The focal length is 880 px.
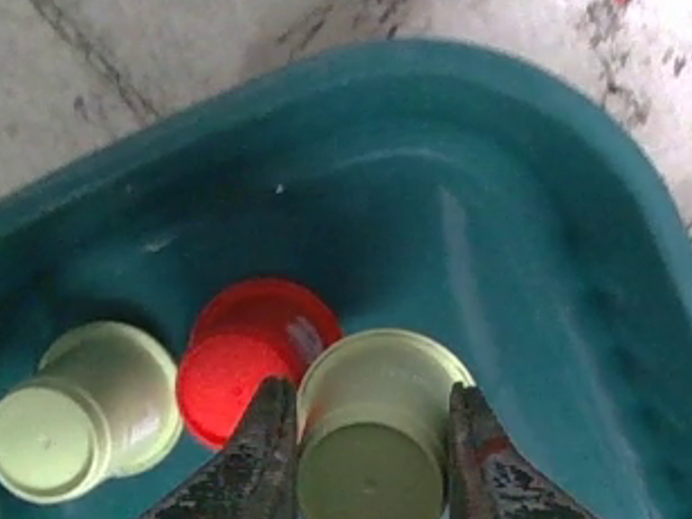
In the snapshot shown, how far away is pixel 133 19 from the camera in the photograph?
0.682ft

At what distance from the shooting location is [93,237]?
19.4cm

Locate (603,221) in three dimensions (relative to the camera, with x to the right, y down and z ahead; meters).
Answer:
(0.048, -0.007, 0.162)

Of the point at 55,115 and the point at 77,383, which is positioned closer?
the point at 77,383

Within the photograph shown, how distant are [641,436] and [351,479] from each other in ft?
0.38

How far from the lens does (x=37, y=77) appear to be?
0.691ft

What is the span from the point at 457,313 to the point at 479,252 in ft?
0.05

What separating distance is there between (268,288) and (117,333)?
3.7cm

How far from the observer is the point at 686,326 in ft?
0.48

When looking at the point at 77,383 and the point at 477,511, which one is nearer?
the point at 477,511

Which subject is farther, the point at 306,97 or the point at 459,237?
the point at 459,237

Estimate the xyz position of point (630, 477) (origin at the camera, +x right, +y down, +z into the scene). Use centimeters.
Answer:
(7.0, 5.4, 21.1)

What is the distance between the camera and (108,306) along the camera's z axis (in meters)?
0.21

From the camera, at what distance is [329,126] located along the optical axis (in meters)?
0.18

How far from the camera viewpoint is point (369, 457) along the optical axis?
0.373 ft

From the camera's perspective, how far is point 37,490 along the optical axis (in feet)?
0.58

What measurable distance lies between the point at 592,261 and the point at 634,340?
0.062 ft

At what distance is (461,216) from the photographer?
0.20m

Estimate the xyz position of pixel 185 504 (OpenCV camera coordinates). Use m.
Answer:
(-0.017, 0.025, 0.091)

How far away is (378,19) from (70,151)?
7.9 centimetres

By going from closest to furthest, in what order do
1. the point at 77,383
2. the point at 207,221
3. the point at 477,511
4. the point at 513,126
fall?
the point at 477,511, the point at 513,126, the point at 77,383, the point at 207,221

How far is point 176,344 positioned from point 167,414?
17 millimetres

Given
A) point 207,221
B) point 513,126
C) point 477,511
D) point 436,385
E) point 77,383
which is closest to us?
point 477,511
